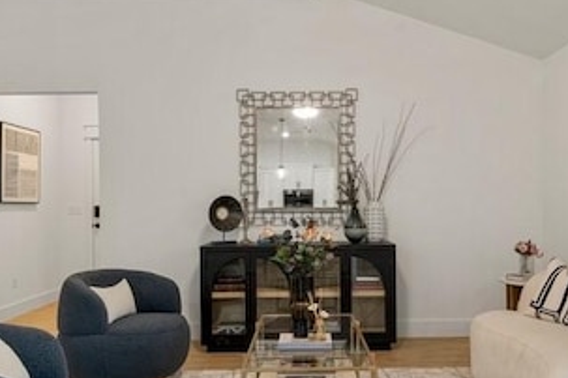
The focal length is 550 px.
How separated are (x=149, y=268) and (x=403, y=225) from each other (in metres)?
2.34

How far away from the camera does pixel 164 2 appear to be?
5.07 metres

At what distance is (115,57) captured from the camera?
16.6 ft

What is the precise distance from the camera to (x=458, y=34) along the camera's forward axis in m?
4.97

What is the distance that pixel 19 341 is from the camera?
7.81 feet

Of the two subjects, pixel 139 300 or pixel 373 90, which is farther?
pixel 373 90

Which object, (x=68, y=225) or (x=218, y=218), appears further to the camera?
(x=68, y=225)

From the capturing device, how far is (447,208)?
16.2 feet

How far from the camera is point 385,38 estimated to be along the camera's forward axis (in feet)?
16.4

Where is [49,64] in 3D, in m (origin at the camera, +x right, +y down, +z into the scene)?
(-2.09, -1.11, 5.09)

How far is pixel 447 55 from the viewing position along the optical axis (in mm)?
4979

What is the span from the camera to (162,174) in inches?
199

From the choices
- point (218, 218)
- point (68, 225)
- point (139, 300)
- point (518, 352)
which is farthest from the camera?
point (68, 225)

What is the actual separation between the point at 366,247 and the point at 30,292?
12.7ft

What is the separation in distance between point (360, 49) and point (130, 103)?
84.2 inches

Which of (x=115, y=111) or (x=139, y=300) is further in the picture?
(x=115, y=111)

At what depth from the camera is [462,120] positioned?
4.97 metres

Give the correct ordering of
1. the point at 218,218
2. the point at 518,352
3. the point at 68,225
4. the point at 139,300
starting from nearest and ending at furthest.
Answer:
1. the point at 518,352
2. the point at 139,300
3. the point at 218,218
4. the point at 68,225

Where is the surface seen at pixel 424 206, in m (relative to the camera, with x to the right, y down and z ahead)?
(1.29, 0.17, 4.95)

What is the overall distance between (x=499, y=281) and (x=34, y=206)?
502cm

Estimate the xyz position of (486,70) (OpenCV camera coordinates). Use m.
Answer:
(1.85, -1.08, 4.96)

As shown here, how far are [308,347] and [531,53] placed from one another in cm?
355

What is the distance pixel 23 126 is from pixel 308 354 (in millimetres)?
4747
